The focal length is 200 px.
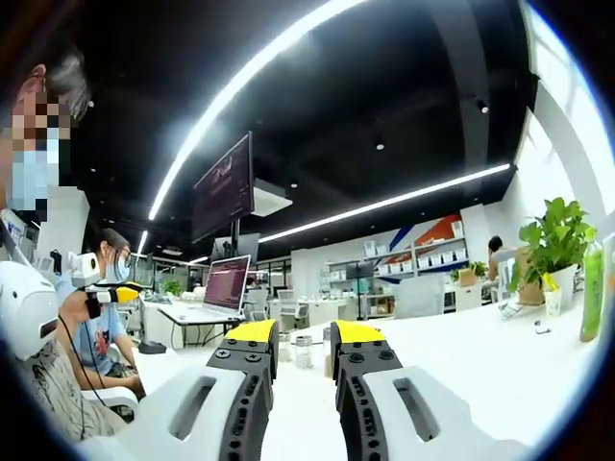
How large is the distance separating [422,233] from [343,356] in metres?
5.504

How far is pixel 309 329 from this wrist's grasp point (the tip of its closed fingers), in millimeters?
1015

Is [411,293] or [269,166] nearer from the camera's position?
[411,293]

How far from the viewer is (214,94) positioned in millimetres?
1641

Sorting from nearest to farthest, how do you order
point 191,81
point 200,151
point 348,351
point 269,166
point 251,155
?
point 348,351 < point 251,155 < point 191,81 < point 200,151 < point 269,166

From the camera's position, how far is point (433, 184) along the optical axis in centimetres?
313.4

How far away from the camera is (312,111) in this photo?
2.024 meters

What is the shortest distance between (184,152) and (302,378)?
2.604m

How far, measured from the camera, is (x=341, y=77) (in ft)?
5.181

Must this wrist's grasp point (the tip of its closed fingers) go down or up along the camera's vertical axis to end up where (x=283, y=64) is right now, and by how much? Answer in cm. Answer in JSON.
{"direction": "up", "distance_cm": 159.8}

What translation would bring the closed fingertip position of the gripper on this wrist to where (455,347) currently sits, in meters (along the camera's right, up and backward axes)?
(0.408, -0.276, -0.252)

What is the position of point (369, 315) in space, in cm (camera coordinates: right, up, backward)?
(164.1, -221.7, -470.8)

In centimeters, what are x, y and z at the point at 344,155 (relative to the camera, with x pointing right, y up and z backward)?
(55.9, 107.5, -275.3)

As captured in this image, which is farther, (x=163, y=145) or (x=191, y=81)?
(x=163, y=145)

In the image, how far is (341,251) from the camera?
5.632 m

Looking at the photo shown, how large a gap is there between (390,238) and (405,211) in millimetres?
1024

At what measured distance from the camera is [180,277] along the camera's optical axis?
4.323 metres

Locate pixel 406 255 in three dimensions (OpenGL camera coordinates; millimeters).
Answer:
(2639, -691, -4794)

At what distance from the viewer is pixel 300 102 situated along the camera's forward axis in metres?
1.885

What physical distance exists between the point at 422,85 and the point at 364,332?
99.57 inches

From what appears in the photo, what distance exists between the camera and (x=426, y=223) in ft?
15.301

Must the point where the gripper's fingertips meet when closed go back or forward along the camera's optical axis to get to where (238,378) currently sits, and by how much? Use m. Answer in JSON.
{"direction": "back", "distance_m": 0.077}

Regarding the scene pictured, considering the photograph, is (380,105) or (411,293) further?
(380,105)

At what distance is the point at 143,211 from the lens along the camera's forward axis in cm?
373.9

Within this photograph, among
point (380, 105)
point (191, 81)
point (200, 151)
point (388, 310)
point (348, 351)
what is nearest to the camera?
point (348, 351)

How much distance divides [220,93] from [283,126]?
0.954m

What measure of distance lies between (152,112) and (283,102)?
1.641 meters
